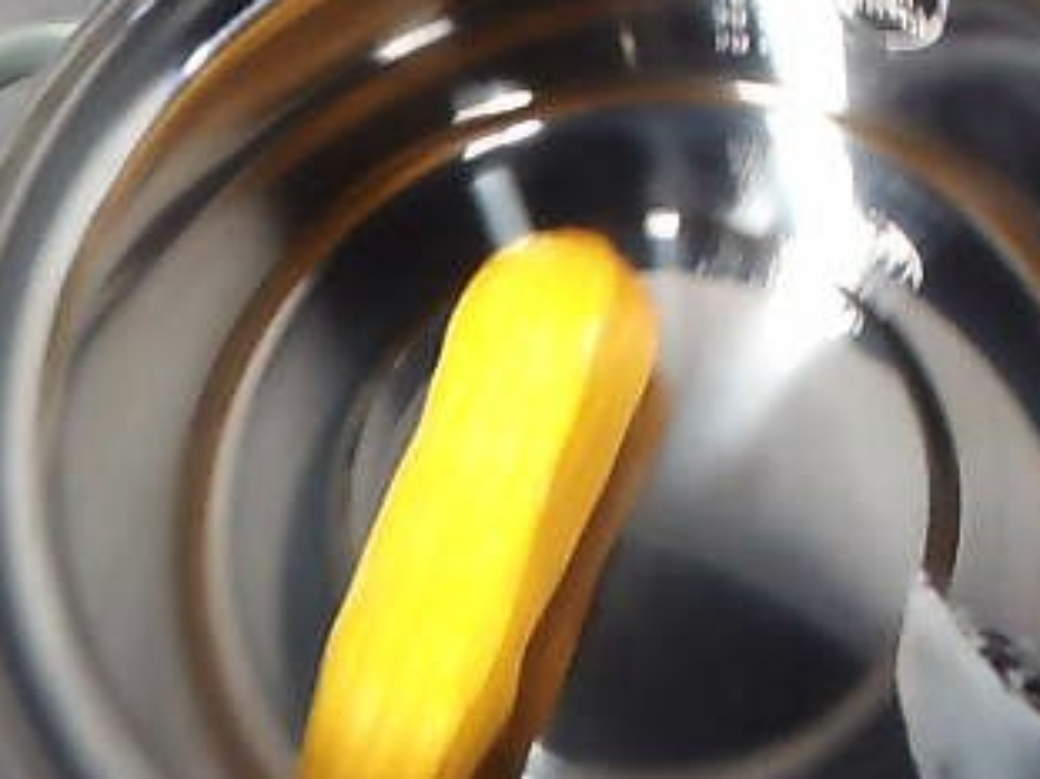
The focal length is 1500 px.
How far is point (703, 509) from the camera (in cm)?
34.0
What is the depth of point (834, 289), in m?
0.340
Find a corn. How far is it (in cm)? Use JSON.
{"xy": [473, 553], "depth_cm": 29.1}
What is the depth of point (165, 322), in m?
0.315
